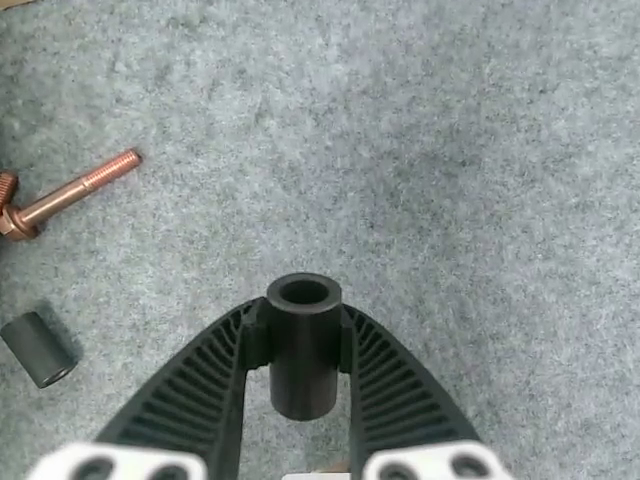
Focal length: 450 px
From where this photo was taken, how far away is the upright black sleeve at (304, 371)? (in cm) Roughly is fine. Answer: 12 cm
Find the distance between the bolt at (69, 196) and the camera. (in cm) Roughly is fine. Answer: 23 cm
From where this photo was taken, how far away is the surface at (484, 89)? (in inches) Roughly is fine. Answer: 9 in
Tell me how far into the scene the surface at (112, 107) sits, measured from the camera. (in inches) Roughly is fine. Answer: 9 in
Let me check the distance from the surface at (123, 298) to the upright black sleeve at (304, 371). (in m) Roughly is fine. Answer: 0.14 m
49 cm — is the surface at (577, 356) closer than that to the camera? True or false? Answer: true
